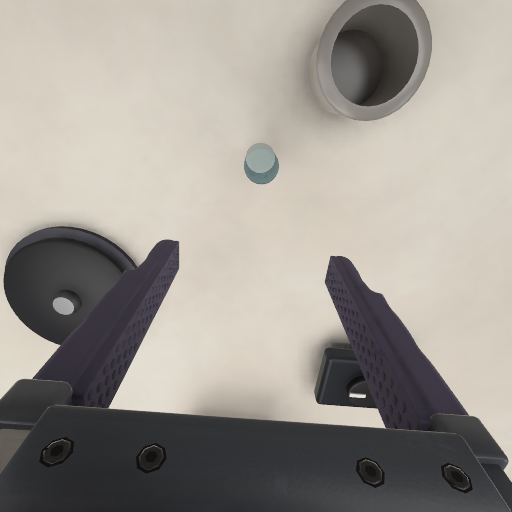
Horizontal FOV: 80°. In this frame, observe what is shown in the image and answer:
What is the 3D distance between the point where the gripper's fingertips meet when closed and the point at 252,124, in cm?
25.1

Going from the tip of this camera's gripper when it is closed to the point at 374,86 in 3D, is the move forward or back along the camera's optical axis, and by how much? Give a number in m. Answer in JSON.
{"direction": "forward", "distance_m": 0.169}

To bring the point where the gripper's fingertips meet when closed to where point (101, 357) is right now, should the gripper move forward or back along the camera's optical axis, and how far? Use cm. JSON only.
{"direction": "back", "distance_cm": 8.5}

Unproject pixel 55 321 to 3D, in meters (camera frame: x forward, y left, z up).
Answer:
(0.444, 0.290, -0.095)

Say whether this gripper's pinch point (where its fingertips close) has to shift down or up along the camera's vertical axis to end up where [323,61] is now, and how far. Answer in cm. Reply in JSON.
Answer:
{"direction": "up", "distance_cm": 16.9}

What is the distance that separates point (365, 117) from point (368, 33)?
0.366ft

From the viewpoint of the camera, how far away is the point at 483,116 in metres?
0.359

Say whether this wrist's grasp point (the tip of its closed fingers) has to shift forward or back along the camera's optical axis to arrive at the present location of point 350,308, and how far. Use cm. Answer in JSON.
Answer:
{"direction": "back", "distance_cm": 3.9}

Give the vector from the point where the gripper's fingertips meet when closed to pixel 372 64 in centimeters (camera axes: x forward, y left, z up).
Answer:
(16.1, -12.6, 20.9)

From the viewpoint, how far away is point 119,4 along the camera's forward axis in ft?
1.035

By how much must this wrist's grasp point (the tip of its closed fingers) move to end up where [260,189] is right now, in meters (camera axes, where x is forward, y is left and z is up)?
(0.226, -0.007, 0.089)

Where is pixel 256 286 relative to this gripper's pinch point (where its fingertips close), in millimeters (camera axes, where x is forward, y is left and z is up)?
(285, -2, -42)

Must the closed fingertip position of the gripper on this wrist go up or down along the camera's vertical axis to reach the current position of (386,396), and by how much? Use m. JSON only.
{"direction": "down", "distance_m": 0.039}

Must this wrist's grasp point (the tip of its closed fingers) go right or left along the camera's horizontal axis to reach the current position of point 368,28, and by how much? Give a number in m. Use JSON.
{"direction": "right", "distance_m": 0.113}

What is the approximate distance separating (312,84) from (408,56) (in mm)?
92

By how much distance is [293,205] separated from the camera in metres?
0.403

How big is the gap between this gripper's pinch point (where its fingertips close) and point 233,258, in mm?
268

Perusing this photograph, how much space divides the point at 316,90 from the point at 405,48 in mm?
85

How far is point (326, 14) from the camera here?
0.319 meters

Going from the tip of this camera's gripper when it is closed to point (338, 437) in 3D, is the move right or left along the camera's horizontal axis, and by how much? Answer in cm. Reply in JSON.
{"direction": "right", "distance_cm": 1.6}
